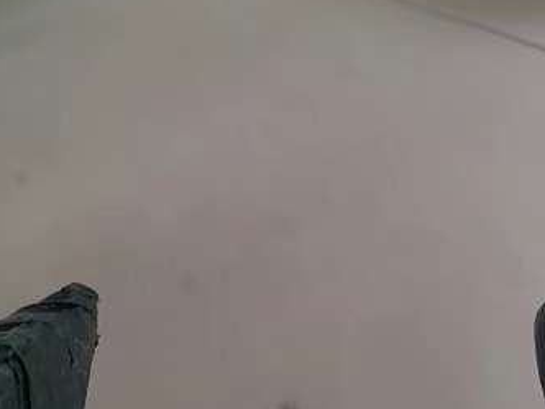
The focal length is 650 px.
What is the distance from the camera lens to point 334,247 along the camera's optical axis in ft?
0.63

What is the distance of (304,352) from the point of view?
15.8 cm

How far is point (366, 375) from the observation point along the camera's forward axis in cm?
15.0

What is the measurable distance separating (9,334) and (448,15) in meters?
0.28

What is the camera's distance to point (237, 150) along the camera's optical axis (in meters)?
0.23

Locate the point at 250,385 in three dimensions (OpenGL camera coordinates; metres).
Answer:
(-0.005, -0.043, -0.149)

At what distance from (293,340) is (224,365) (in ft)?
0.06

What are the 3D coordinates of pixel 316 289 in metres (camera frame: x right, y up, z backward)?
(0.012, -0.024, -0.178)

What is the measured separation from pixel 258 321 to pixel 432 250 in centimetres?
5.7

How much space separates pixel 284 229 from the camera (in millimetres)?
199

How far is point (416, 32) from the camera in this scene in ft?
0.99

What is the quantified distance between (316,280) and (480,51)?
0.510 ft

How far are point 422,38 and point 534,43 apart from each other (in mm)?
47

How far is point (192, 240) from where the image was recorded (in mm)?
195

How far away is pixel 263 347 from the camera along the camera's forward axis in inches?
6.30

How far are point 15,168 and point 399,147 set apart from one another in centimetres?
13.5

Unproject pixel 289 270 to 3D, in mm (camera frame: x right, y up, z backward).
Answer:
(5, -19, -185)

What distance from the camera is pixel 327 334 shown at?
0.536 ft
